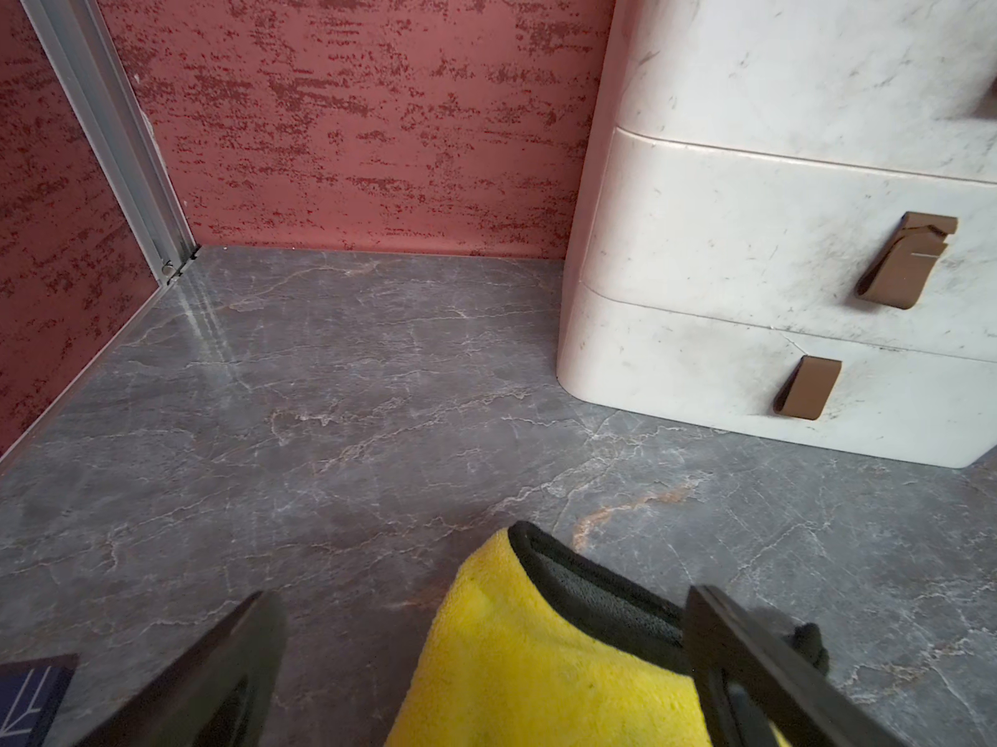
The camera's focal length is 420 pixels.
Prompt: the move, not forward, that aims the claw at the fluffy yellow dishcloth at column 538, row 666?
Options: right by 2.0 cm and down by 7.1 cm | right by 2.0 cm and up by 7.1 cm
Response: right by 2.0 cm and down by 7.1 cm

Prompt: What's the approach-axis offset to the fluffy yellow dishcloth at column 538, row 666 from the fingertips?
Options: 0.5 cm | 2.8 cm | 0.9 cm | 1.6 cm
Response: 2.8 cm

